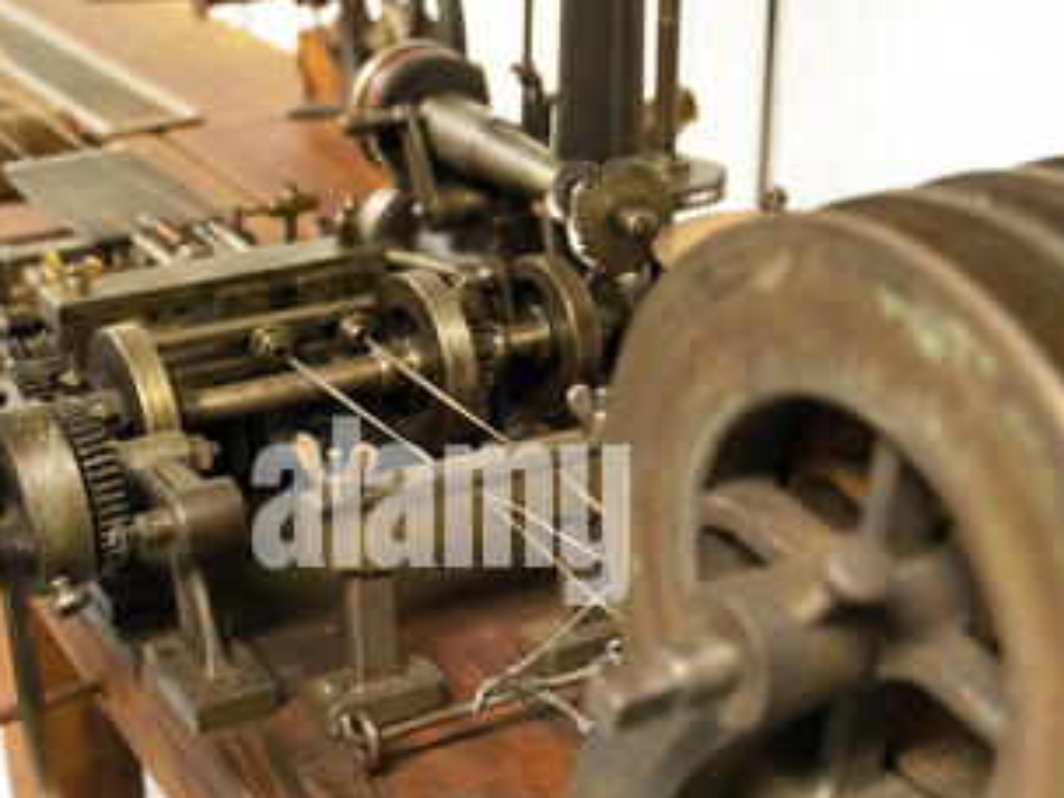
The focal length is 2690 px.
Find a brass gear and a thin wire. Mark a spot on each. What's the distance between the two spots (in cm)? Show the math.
Brass gear: pixel (96, 470), depth: about 101.1 cm
Thin wire: pixel (428, 456), depth: about 108.8 cm
Offset across the image: about 12.5 cm
Depth offset = 108.8 - 101.1 = 7.7 cm
Distance = sqrt(offset across the image^2 + depth offset^2) = sqrt(12.5^2 + 7.7^2) = 14.7 cm
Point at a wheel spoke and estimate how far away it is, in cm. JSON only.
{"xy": [764, 519], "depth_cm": 77.3}
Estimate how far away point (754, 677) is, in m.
0.74
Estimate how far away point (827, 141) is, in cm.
131.2
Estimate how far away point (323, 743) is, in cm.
99.4
